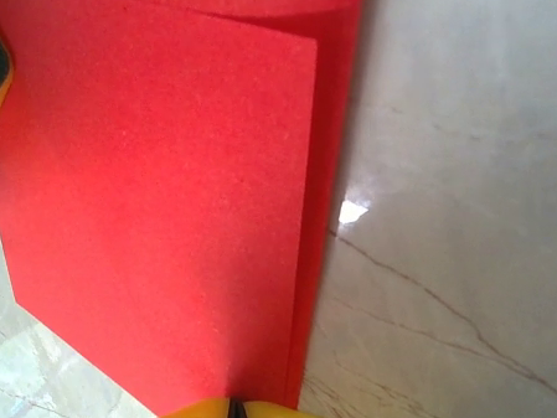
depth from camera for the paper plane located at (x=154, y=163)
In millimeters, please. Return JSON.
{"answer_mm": 77}
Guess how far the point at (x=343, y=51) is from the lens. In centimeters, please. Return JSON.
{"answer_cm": 5.4}
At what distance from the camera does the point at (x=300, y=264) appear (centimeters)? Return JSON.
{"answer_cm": 6.8}
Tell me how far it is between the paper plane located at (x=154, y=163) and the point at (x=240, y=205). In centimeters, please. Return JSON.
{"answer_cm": 1.7}
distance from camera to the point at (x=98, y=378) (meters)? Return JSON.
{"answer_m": 0.125}
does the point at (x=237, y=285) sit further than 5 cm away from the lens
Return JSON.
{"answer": true}
